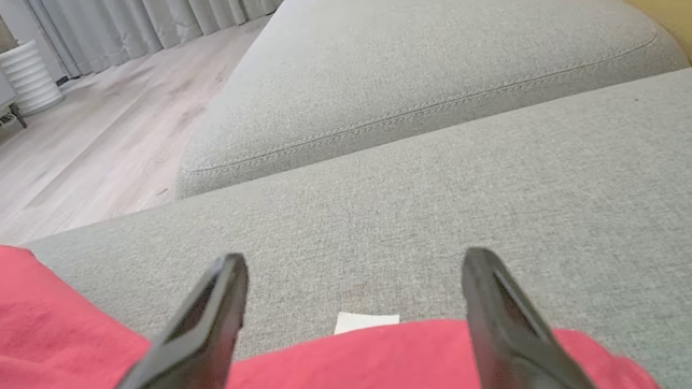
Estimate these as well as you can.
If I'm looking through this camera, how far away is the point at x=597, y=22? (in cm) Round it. Maybe 54 centimeters.
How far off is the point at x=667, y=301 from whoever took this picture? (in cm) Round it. Close to 17 centimeters.
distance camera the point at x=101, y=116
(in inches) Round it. Depth: 99 inches.
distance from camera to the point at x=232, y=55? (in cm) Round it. The depth is 278 centimeters.
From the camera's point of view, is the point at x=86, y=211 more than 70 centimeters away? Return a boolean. True
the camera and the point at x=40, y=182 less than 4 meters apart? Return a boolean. True
